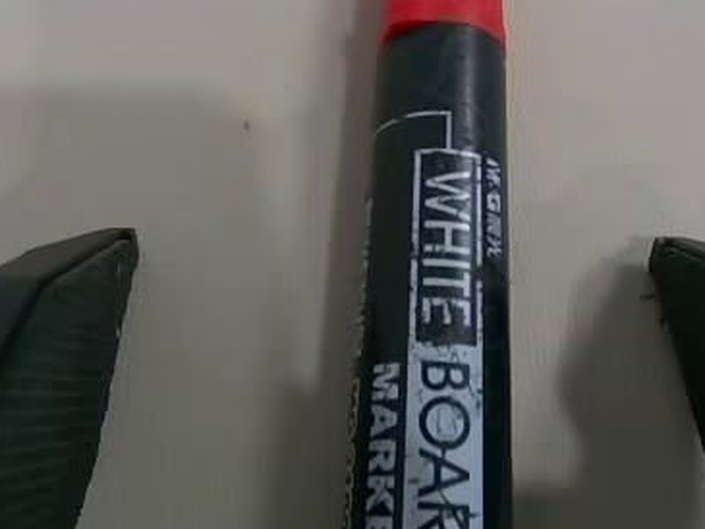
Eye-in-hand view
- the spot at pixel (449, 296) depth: 83 millimeters
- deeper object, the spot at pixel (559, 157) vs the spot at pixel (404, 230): The spot at pixel (559, 157)
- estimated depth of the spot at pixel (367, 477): 79 millimeters
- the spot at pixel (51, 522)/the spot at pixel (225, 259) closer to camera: The spot at pixel (51, 522)
